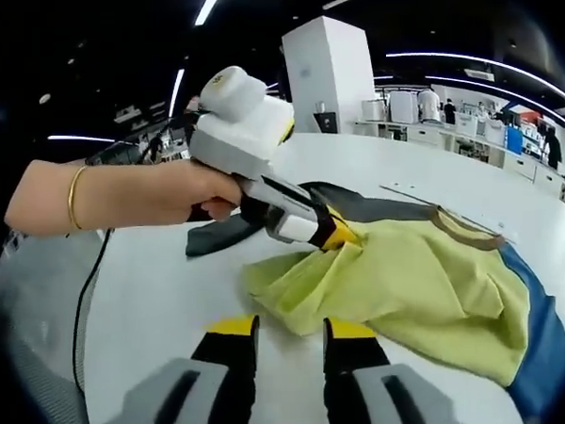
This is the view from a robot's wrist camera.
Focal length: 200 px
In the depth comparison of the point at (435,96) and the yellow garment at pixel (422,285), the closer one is the yellow garment at pixel (422,285).
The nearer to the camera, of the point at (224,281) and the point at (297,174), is the point at (224,281).
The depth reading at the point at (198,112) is 12.5 cm.
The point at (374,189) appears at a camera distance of 34.9 cm.
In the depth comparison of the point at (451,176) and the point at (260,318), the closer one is the point at (260,318).
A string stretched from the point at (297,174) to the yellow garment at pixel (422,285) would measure 41.4 cm.
